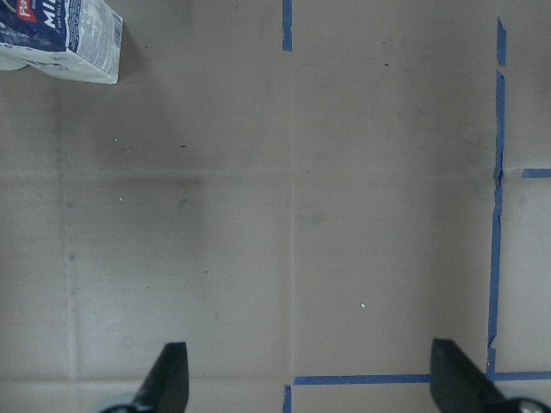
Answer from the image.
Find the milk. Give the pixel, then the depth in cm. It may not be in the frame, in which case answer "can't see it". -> <61, 39>, 31.4 centimeters
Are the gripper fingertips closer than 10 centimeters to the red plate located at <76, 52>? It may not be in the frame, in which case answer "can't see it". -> can't see it
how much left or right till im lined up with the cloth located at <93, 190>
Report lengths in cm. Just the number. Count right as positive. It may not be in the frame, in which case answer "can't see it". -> can't see it
